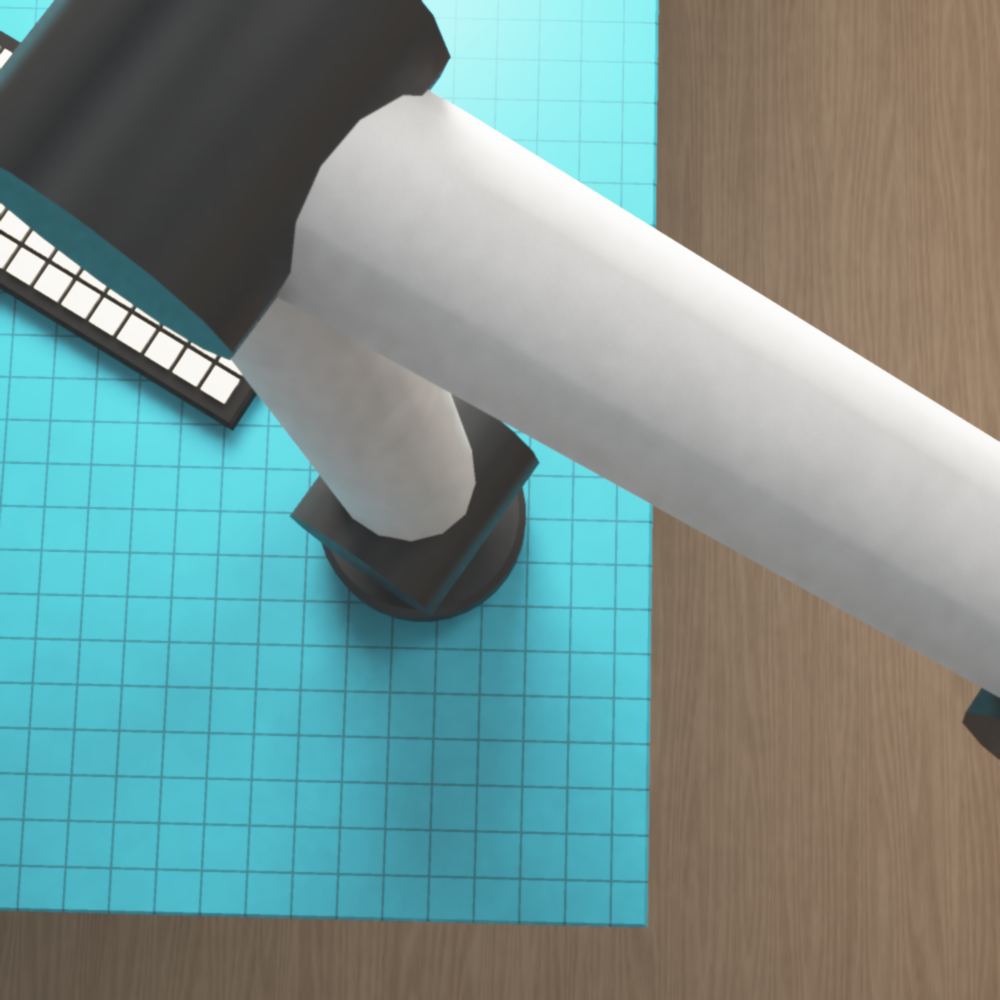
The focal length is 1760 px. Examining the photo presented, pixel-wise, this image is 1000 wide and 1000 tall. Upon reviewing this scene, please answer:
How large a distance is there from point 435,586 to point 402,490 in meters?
0.124

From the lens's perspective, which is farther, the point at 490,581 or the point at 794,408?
the point at 490,581

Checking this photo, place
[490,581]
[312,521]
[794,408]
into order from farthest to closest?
[490,581]
[312,521]
[794,408]

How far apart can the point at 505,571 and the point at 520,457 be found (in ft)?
0.364

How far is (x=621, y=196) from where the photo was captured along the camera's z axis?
1.037 meters

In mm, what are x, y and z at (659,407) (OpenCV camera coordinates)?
(42, -25, 468)

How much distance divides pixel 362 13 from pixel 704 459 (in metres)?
0.148

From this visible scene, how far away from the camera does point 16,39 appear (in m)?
1.053

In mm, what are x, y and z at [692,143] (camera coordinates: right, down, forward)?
(214, -396, 1961)

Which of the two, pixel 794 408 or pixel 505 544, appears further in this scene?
pixel 505 544

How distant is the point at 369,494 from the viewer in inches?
29.64

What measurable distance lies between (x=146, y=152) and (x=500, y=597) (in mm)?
613

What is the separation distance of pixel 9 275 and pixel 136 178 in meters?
0.643

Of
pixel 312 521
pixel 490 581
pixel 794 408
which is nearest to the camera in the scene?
pixel 794 408

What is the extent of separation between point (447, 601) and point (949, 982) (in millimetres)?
1078

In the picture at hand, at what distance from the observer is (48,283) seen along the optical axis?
39.81 inches

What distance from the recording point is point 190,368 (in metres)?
1.003

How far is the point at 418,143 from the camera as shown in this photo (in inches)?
17.35

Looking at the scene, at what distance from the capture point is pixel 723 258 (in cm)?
193.9

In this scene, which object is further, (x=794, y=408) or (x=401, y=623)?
(x=401, y=623)

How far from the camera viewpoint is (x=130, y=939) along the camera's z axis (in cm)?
182.3

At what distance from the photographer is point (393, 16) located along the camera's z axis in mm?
428

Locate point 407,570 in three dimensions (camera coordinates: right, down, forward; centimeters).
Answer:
(-4.5, 3.4, 85.4)
